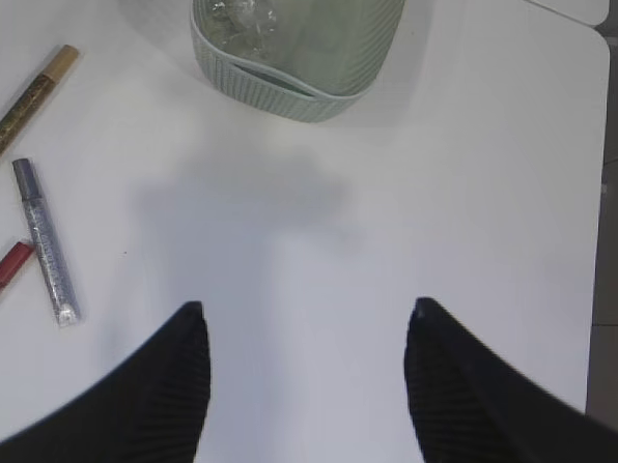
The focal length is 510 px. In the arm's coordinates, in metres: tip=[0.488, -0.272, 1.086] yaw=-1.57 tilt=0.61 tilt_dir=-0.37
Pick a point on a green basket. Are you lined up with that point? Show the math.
Green basket: pixel (300, 40)
Going straight down, the gripper lands at: (207, 287)
Offset right in the image ≈ 0.079 m
Offset up in the image ≈ 0.223 m
Image right, in the arm's axes = (cos(yaw), sin(yaw)) = (cos(-1.57), sin(-1.57)) = (0.001, -1.000)
Image up, in the arm's axes = (-sin(yaw), cos(yaw)) = (1.000, 0.001)
Move = offset right × image right + offset up × image up = 0.079 × (0.001, -1.000) + 0.223 × (1.000, 0.001) = (0.223, -0.079) m
New position = tip + move = (0.488, -0.272) + (0.223, -0.079) = (0.711, -0.351) m
Distance to move = √(0.223² + (-0.079)²) = 0.237 m
Lined up (within 0.02 m)? 0.237 ≥ 0.02, so no
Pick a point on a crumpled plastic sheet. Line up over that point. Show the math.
Crumpled plastic sheet: pixel (237, 9)
Going straight down, the gripper lands at: (207, 287)
Offset right in the image ≈ 0.019 m
Offset up in the image ≈ 0.229 m
Image right, in the arm's axes = (cos(yaw), sin(yaw)) = (cos(-1.57), sin(-1.57)) = (0.001, -1.000)
Image up, in the arm's axes = (-sin(yaw), cos(yaw)) = (1.000, 0.001)
Move = offset right × image right + offset up × image up = 0.019 × (0.001, -1.000) + 0.229 × (1.000, 0.001) = (0.229, -0.019) m
New position = tip + move = (0.488, -0.272) + (0.229, -0.019) = (0.717, -0.291) m
Distance to move = √(0.229² + (-0.019)²) = 0.230 m
Lined up to begin with (within 0.02 m)? 0.230 ≥ 0.02, so no
